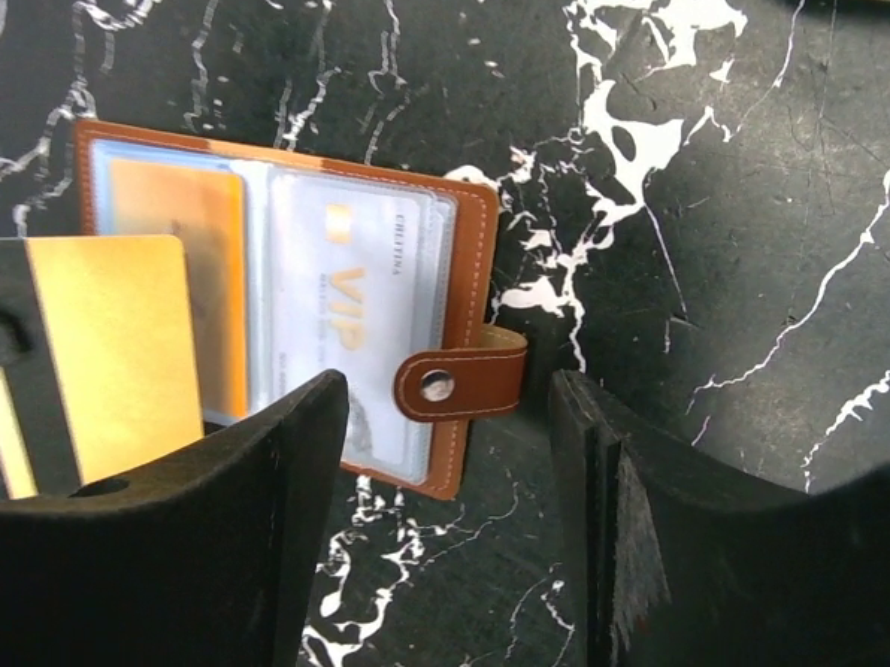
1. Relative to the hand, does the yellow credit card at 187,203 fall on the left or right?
left
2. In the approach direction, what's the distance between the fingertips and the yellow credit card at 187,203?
about 7.0 cm
